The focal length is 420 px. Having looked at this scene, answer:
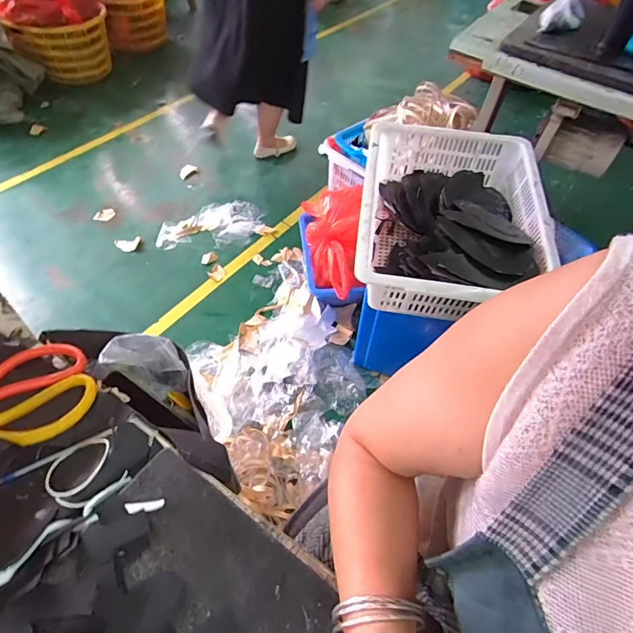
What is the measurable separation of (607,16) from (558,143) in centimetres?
29.8

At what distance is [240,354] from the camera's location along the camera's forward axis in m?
1.258

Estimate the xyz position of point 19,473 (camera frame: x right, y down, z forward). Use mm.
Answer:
(-276, 145, 386)

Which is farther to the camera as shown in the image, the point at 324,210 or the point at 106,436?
the point at 324,210

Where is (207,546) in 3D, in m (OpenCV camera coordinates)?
(-0.091, 0.193, 0.350)

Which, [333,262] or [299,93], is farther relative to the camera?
[299,93]

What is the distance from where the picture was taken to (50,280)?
1.369 meters

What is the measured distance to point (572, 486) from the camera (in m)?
0.187

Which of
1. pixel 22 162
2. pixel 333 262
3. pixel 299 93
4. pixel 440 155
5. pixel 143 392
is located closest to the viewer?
pixel 143 392

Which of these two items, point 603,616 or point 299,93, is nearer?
point 603,616

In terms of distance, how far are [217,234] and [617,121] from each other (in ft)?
4.052

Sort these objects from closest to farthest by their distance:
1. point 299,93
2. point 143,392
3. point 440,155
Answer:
point 143,392, point 440,155, point 299,93

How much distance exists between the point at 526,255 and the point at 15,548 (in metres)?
0.794

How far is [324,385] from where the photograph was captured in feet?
4.003

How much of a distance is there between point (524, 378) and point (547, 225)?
2.289 ft

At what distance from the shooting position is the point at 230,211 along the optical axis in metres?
1.638

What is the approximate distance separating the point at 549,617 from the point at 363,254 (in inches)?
23.83

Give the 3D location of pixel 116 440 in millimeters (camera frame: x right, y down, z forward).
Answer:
(-193, 119, 400)

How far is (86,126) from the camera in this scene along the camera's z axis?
1.979 meters

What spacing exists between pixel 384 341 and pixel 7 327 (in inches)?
38.54

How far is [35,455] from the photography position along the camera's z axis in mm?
394

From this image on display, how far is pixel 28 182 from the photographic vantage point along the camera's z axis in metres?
1.695

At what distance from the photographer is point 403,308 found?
0.812 metres
